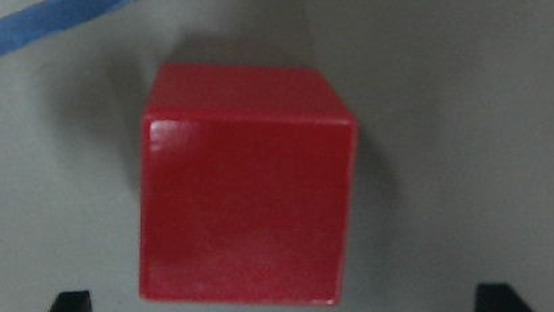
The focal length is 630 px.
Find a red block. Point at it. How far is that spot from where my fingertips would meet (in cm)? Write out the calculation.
Where the fingertips would meet: pixel (279, 301), depth ≈ 16.0 cm
Red block: pixel (246, 201), depth ≈ 14.5 cm
Forward = object depth − fingertip depth = 14.5 − 16.0 = -1.5 cm
Right of the fingertips ≈ -0.9 cm
Down from the fingertips ≈ -2.8 cm
Straight-line distance = √(forward² + right² + down²) = √((-1.5)² + (-0.9)² + (-2.8)²) = 3.3 cm
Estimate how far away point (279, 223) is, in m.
0.147
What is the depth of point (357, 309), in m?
0.209
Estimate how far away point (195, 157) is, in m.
0.143
